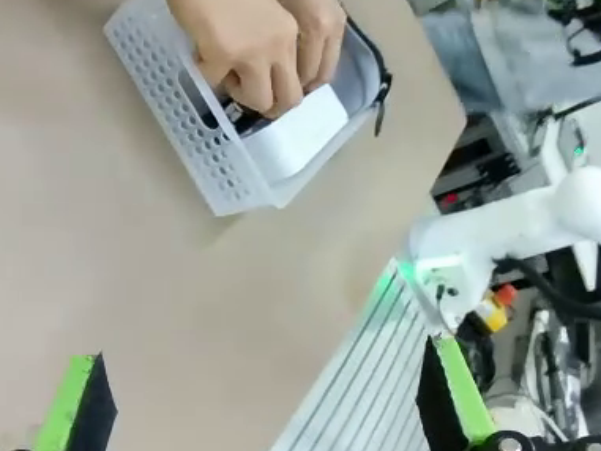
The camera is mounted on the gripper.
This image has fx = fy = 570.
The estimated depth of pixel [380, 33] from the camera is 86.8 cm.
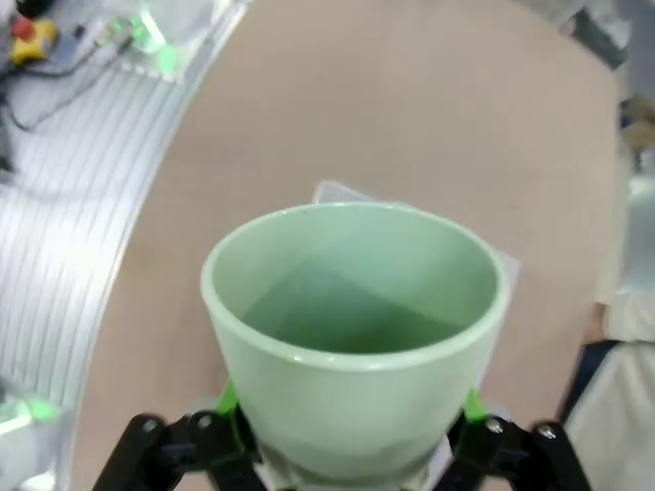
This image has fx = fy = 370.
The estimated depth of pixel [393, 183] from the camera is 40.3 cm.
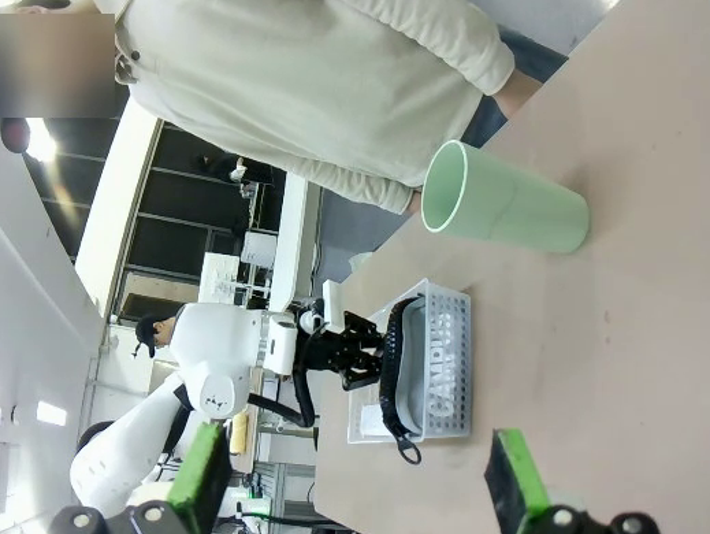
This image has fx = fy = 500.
The estimated depth of pixel [286, 133] from the camera is 79.0 cm.
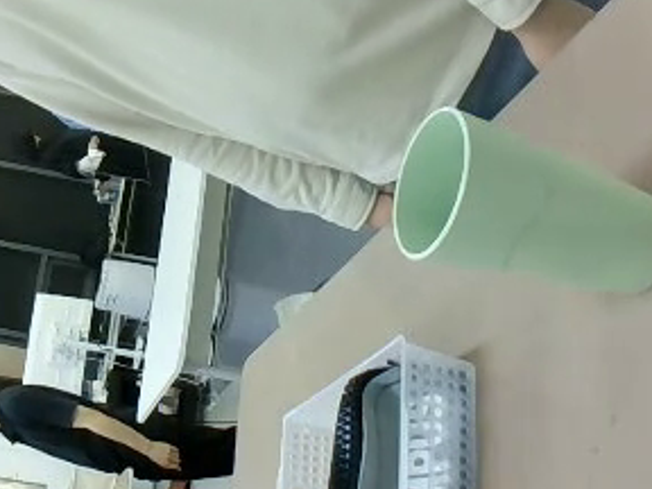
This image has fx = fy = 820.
The estimated depth of pixel [347, 105] from the camera is 81.1 cm.
